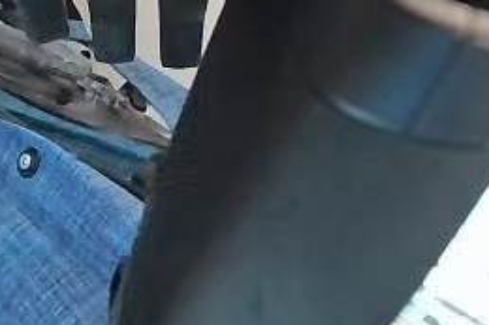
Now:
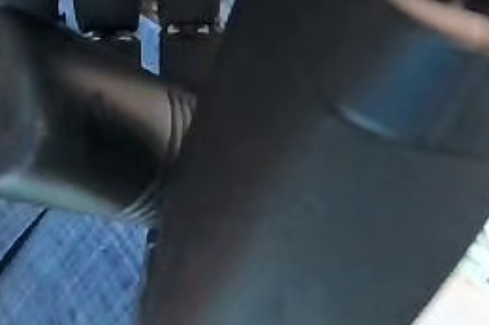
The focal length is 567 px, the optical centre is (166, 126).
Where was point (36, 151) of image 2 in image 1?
moved
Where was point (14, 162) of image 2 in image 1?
moved
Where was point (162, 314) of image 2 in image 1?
on the gripper
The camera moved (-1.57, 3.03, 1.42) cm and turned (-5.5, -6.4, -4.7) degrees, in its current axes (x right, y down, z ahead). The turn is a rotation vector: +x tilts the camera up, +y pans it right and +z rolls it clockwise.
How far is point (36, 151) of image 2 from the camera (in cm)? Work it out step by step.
Match in image 1: it moved, so can't triangulate
Depth ≈ 7.2 cm
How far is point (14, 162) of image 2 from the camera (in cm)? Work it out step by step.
Match in image 1: it moved, so can't triangulate
Depth ≈ 7.3 cm
